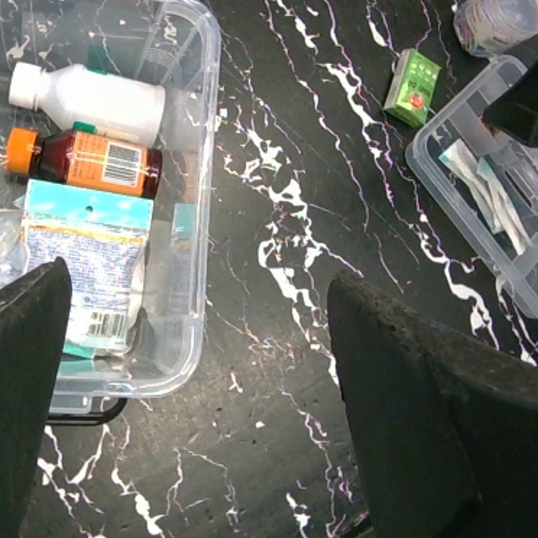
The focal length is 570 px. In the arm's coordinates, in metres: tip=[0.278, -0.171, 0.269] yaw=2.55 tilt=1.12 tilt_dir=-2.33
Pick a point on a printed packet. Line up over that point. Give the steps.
Printed packet: pixel (86, 263)
Where the gripper would land: (90, 308)
Gap right in the image: about -0.004 m
Gap up in the image: about 0.027 m
Image right, in the arm's axes = (cos(yaw), sin(yaw)) = (cos(2.55), sin(2.55)) = (-0.830, 0.558)
Image up, in the arm's axes = (-sin(yaw), cos(yaw)) = (-0.558, -0.830)
Move = gap right * image right + gap up * image up = -0.004 * (-0.830, 0.558) + 0.027 * (-0.558, -0.830) = (-0.012, -0.025) m
Goal = tip + move = (0.278, -0.171) + (-0.012, -0.025) = (0.266, -0.196) m
Length of the move = sqrt((-0.012)^2 + (-0.025)^2) = 0.028 m
Lined up to begin with (within 0.02 m)? 0.028 >= 0.02, so no
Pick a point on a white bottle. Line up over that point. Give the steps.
White bottle: pixel (90, 99)
Where the gripper would land: (90, 308)
Gap right in the image: about -0.007 m
Gap up in the image: about 0.134 m
Image right, in the arm's axes = (cos(yaw), sin(yaw)) = (cos(2.55), sin(2.55)) = (-0.830, 0.558)
Image up, in the arm's axes = (-sin(yaw), cos(yaw)) = (-0.558, -0.830)
Move = gap right * image right + gap up * image up = -0.007 * (-0.830, 0.558) + 0.134 * (-0.558, -0.830) = (-0.069, -0.115) m
Goal = tip + move = (0.278, -0.171) + (-0.069, -0.115) = (0.209, -0.286) m
Length of the move = sqrt((-0.069)^2 + (-0.115)^2) = 0.134 m
Lined up to begin with (within 0.02 m)? 0.134 >= 0.02, so no
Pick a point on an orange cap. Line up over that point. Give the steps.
Orange cap: pixel (20, 151)
Where the gripper would land: (90, 308)
Gap right in the image: about -0.048 m
Gap up in the image: about 0.098 m
Image right, in the arm's axes = (cos(yaw), sin(yaw)) = (cos(2.55), sin(2.55)) = (-0.830, 0.558)
Image up, in the arm's axes = (-sin(yaw), cos(yaw)) = (-0.558, -0.830)
Move = gap right * image right + gap up * image up = -0.048 * (-0.830, 0.558) + 0.098 * (-0.558, -0.830) = (-0.015, -0.108) m
Goal = tip + move = (0.278, -0.171) + (-0.015, -0.108) = (0.263, -0.279) m
Length of the move = sqrt((-0.015)^2 + (-0.108)^2) = 0.109 m
Lined up to begin with (within 0.02 m)? 0.109 >= 0.02, so no
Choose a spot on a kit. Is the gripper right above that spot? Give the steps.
Kit: pixel (184, 44)
Where the gripper would land: (90, 308)
Gap right in the image: about 0.040 m
Gap up in the image: about 0.154 m
Image right, in the arm's axes = (cos(yaw), sin(yaw)) = (cos(2.55), sin(2.55)) = (-0.830, 0.558)
Image up, in the arm's axes = (-sin(yaw), cos(yaw)) = (-0.558, -0.830)
Move = gap right * image right + gap up * image up = 0.040 * (-0.830, 0.558) + 0.154 * (-0.558, -0.830) = (-0.119, -0.105) m
Goal = tip + move = (0.278, -0.171) + (-0.119, -0.105) = (0.159, -0.276) m
Length of the move = sqrt((-0.119)^2 + (-0.105)^2) = 0.159 m
Lined up (within 0.02 m)? 0.159 >= 0.02, so no
